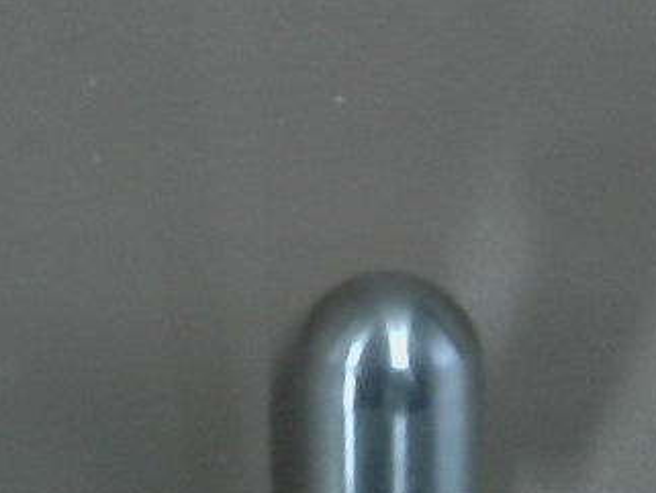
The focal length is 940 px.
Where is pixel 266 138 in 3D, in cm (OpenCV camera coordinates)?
(-0.9, -1.6, 14.0)

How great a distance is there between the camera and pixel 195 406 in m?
0.152

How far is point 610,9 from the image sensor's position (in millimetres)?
137

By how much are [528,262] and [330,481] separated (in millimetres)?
46

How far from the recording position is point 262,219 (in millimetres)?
144

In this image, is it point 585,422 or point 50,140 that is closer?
point 50,140

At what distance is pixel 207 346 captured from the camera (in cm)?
14.9

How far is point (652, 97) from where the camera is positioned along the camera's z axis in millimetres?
141

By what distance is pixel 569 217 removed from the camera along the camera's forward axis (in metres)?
0.147

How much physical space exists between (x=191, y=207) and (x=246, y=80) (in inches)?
0.83

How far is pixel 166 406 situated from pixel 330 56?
0.061 metres

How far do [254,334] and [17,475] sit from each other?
4.5 cm

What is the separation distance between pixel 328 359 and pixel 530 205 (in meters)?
0.039

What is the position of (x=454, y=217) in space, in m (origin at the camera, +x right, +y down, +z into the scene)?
(0.019, -0.004, 0.145)

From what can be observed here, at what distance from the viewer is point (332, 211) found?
144mm

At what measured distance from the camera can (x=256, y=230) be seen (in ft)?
0.473

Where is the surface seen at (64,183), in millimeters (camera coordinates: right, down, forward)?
(-40, -9, 139)

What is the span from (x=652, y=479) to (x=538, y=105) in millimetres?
67

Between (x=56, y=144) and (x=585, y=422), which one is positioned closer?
(x=56, y=144)

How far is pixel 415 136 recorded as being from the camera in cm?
14.1
